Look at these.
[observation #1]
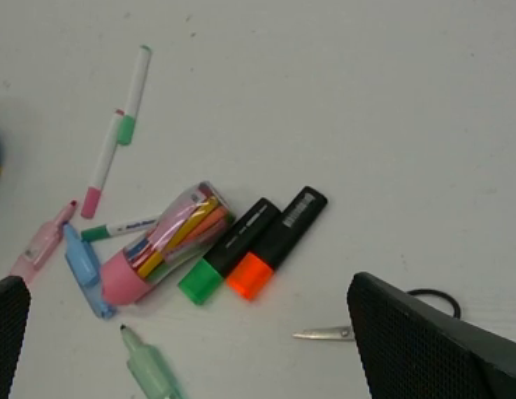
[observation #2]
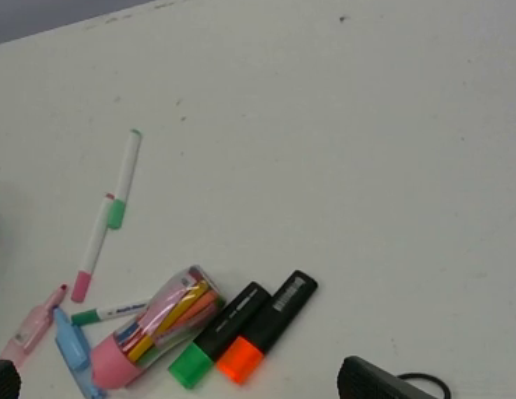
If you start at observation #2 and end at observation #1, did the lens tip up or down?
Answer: down
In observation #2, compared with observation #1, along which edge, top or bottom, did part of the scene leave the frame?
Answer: bottom
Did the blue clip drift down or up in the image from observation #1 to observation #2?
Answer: down
